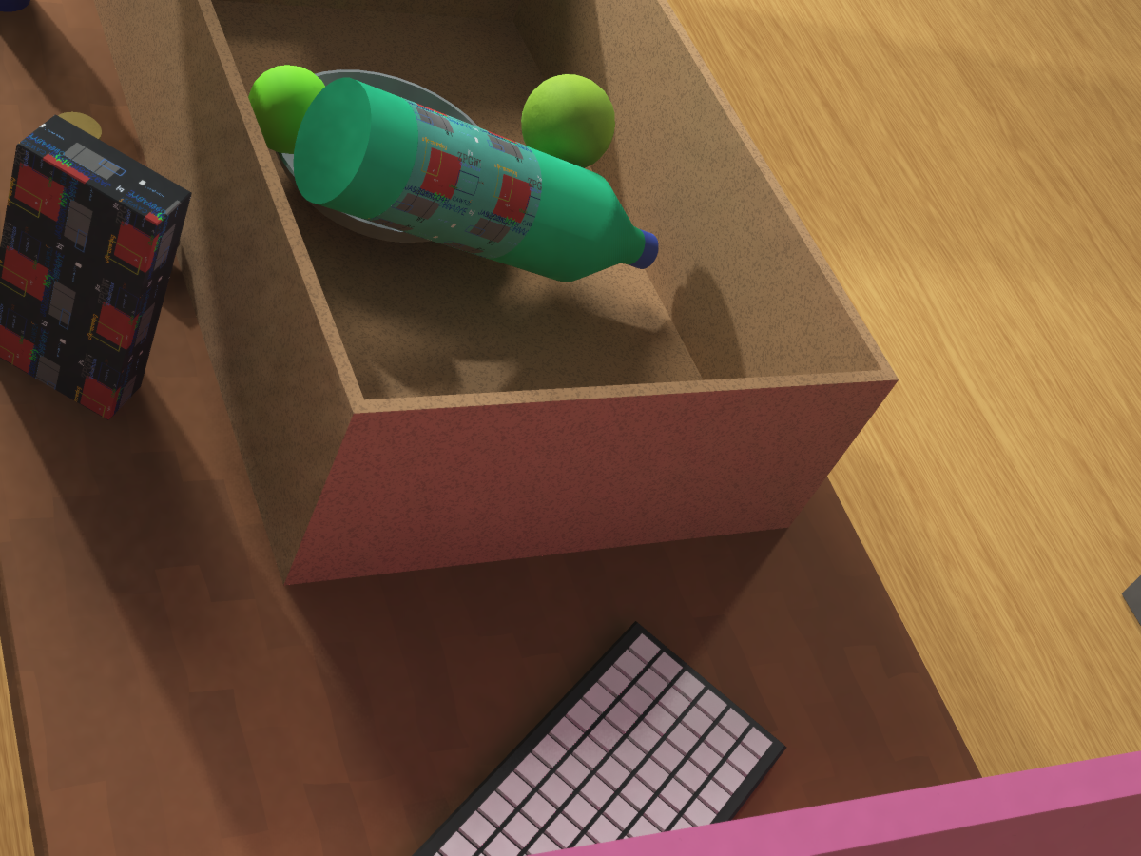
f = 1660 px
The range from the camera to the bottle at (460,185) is 3.8 feet.
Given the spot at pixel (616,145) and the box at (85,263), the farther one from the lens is the spot at pixel (616,145).
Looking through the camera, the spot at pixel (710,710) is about 3.6 feet away.
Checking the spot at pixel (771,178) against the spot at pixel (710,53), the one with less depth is the spot at pixel (771,178).
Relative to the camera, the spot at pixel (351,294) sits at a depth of 4.1 feet.
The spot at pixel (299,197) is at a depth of 4.2 feet.
